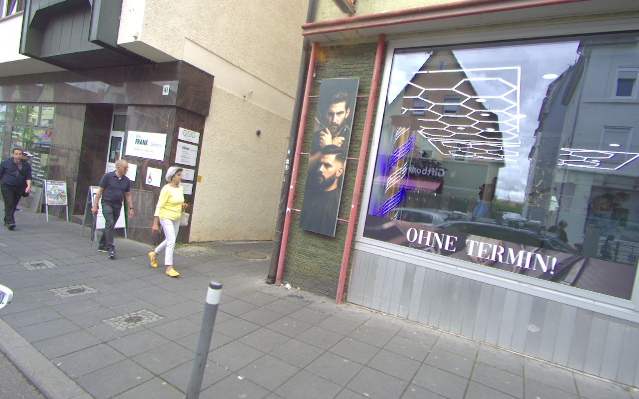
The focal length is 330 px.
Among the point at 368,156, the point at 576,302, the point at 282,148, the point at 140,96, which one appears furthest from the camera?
the point at 282,148

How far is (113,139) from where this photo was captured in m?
9.22

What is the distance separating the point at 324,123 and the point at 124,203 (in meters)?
4.07

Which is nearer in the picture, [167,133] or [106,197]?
[106,197]

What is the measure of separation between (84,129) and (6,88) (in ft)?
18.1

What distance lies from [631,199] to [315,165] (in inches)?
555

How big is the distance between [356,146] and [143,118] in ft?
17.2

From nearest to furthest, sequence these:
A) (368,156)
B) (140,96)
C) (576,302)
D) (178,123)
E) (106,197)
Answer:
1. (576,302)
2. (368,156)
3. (106,197)
4. (178,123)
5. (140,96)

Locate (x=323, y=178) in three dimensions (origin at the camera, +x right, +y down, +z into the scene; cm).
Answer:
(4, -42, 465)

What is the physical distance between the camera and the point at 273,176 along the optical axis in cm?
949

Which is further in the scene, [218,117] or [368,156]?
[218,117]

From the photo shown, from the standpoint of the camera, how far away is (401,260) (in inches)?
162

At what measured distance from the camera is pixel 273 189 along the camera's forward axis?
31.5ft

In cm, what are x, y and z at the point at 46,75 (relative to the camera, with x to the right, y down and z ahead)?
(-825, -385, 988)

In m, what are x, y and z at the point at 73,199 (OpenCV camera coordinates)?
(-6.56, -0.22, 8.71)

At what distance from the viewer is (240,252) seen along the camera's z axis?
23.8ft

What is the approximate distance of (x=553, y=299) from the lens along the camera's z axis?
3.33 metres

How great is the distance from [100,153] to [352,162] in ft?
26.0

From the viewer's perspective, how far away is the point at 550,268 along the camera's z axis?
3.37 m

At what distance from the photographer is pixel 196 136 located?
7.14 meters

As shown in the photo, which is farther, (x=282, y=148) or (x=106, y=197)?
(x=282, y=148)

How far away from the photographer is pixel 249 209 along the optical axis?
892cm

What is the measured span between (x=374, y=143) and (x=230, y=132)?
15.3 feet
